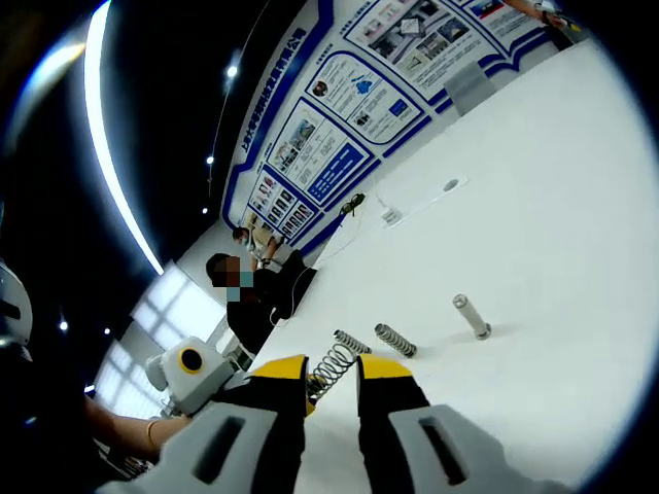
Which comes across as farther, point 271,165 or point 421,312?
point 271,165

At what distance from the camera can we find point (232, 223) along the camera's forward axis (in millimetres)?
4584

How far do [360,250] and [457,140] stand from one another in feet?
1.588

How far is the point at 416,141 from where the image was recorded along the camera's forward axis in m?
1.842

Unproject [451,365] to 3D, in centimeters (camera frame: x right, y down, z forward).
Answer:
(11.0, 10.4, 16.0)

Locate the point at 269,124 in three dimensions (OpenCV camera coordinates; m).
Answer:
(-0.823, -1.680, 2.339)

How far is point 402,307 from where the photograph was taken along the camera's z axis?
289 mm

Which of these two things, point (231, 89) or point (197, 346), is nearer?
point (197, 346)

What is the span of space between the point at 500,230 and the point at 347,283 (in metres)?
0.365

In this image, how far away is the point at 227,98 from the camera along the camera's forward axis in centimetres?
210.5

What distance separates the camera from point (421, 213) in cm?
43.9

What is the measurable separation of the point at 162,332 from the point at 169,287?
1002mm

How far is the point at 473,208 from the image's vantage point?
11.37 inches

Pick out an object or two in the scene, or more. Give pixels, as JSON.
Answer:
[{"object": "coil", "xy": [331, 367]}]

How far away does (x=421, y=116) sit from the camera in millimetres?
1625

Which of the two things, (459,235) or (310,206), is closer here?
(459,235)

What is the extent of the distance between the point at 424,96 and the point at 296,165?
183.9 centimetres

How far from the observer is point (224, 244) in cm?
459.4
